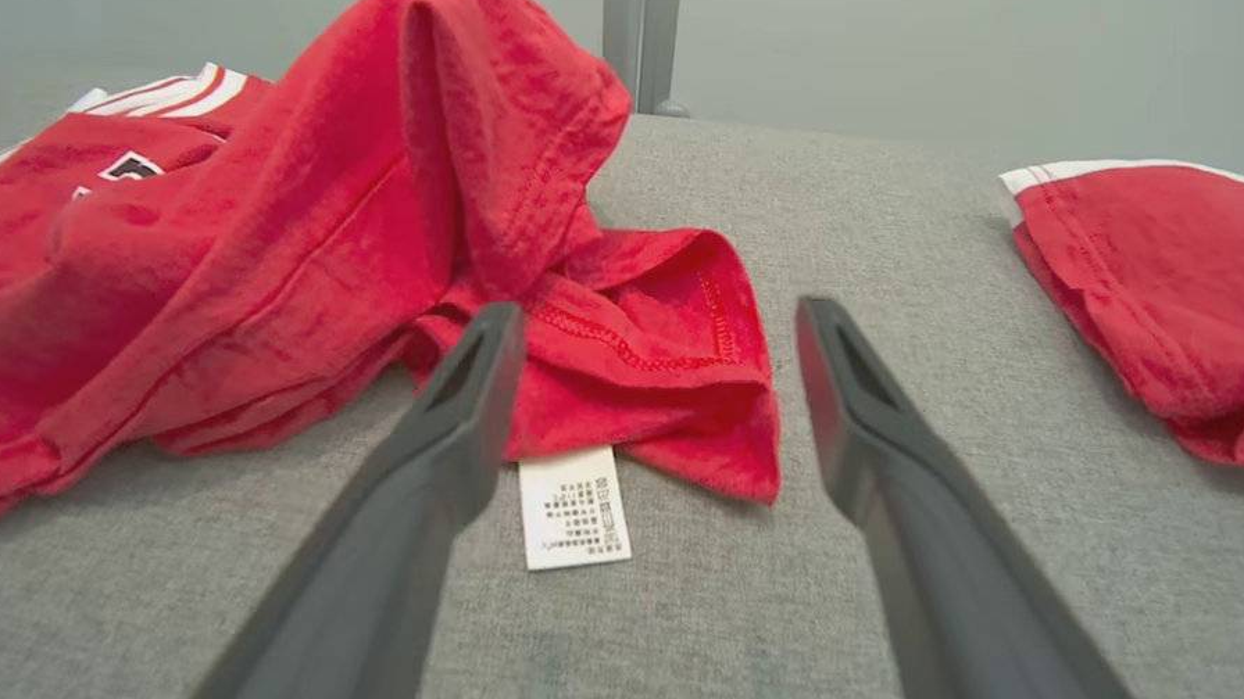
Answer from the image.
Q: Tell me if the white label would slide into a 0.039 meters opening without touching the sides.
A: Yes.
